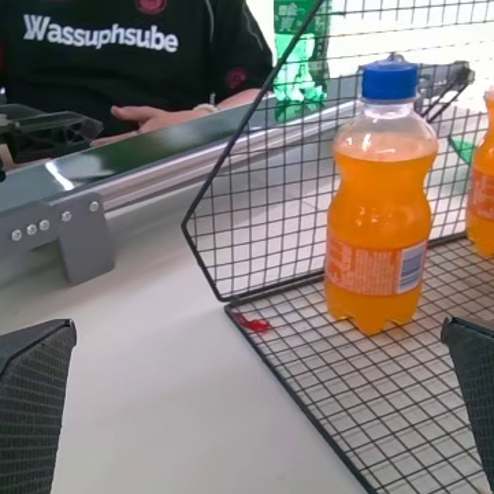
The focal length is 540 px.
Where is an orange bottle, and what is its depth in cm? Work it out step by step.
Pixel: (387, 148)
Opposite edges: (369, 333), (393, 62)
Size in the image = √((393 - 369)² + (333 - 62)²) = 272 px
Real size ≈ 15.7 cm
Distance = focal length × real size / size in the image = 540 × 15.7 / 272 = 31.2 cm
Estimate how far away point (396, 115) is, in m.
0.285
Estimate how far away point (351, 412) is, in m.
0.292
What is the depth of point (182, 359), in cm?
34.1
